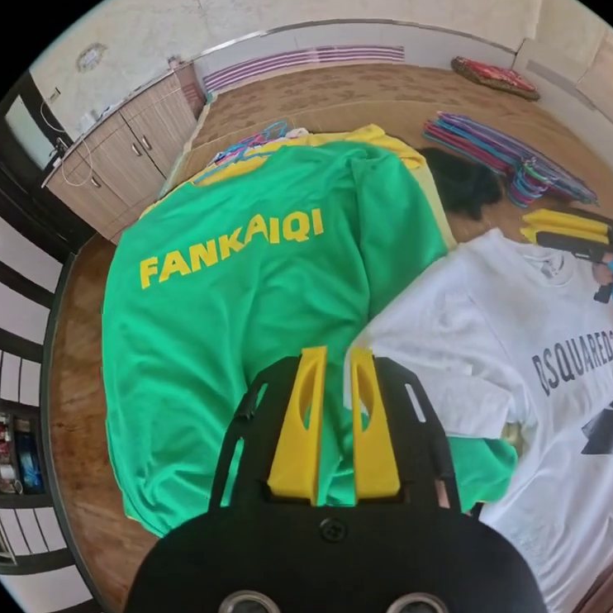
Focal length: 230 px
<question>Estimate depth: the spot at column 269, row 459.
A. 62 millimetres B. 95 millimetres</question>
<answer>A. 62 millimetres</answer>
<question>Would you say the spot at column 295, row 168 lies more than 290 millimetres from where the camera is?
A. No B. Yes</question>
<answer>B. Yes</answer>
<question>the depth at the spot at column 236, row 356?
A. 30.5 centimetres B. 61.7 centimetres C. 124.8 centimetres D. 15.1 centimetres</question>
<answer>A. 30.5 centimetres</answer>
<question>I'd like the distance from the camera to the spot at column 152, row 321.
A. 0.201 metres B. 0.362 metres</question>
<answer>B. 0.362 metres</answer>
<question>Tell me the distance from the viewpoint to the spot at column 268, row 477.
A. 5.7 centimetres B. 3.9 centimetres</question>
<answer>A. 5.7 centimetres</answer>
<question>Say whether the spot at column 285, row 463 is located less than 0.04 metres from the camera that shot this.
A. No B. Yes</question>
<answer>A. No</answer>
